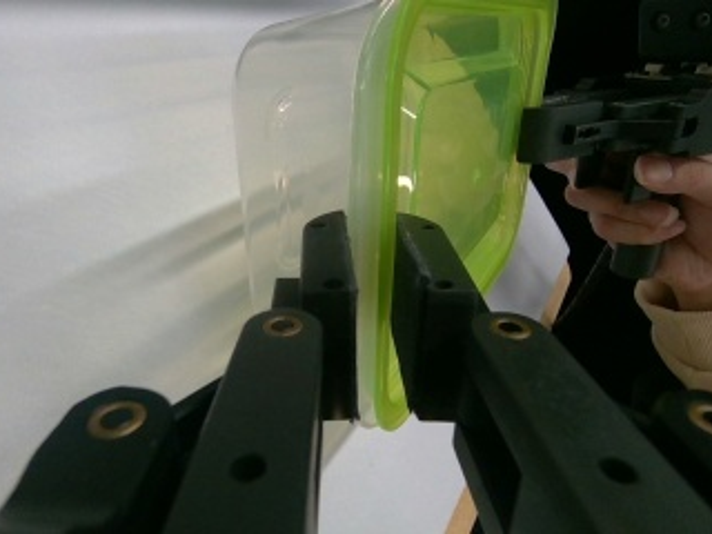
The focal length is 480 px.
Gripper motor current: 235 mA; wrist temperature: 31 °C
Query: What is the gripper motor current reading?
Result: 235 mA
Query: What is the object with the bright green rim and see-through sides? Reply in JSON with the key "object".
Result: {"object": "plastic food container with a lid"}
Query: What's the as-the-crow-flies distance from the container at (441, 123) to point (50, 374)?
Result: They're about 15.2cm apart.
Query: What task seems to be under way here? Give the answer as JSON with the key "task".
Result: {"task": "handling a lidded plastic container with two grippers, perhaps to open or close it"}
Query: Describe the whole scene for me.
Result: Black gripper jaws in the foreground are around the edge of a clear plastic container with a translucent green lid, held on its side. On the right, a person's hand holds another black gripping device that reaches the green lid. A pale, whitish surface fills most of the left side.
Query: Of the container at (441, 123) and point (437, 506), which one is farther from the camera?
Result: It's point (437, 506).
